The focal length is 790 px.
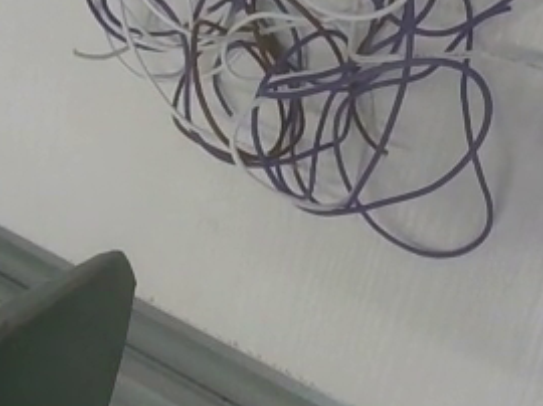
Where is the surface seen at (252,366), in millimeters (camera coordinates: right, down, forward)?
(-7, 66, 319)

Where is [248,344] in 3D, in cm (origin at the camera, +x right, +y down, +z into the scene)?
(-0.9, 5.7, 31.8)

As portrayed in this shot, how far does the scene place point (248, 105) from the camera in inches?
11.76

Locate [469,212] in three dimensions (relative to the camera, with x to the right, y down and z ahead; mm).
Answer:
(66, 3, 258)

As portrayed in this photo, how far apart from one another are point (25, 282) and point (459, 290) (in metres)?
0.218

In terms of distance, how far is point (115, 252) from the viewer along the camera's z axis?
15.2cm

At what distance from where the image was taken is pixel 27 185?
0.374 m

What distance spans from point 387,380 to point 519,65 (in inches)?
4.84

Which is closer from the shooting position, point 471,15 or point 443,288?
point 471,15

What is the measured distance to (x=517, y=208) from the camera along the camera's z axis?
0.248 meters

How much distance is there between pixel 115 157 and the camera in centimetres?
34.1

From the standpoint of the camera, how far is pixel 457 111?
254 millimetres

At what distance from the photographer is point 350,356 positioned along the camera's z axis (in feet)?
0.960

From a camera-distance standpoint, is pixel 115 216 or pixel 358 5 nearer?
pixel 358 5

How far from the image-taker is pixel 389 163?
0.271 metres

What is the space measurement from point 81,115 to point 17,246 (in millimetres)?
79

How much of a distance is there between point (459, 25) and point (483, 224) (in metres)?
0.066

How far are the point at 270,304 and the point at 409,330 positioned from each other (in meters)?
0.059

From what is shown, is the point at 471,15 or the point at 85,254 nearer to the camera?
the point at 471,15

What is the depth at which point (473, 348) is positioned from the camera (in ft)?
0.868

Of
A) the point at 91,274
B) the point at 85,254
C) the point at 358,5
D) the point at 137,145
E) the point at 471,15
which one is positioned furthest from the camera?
the point at 85,254

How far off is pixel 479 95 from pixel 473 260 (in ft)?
0.182

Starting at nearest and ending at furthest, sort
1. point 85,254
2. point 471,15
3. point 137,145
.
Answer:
1. point 471,15
2. point 137,145
3. point 85,254
